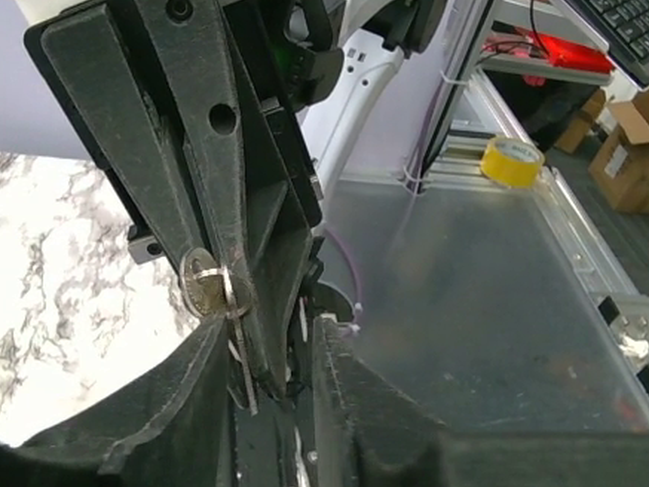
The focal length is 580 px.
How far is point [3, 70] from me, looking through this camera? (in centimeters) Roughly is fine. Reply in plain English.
Point [3, 70] has a depth from the camera of 73 cm.
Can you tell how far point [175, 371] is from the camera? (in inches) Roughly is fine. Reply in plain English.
From the viewpoint of this photo, point [175, 371] is 4 in away.
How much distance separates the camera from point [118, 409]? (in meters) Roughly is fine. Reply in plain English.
Looking through the camera, point [118, 409] is about 0.08 m away.
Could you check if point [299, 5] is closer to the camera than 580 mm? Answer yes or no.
Yes
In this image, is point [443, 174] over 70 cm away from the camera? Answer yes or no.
Yes
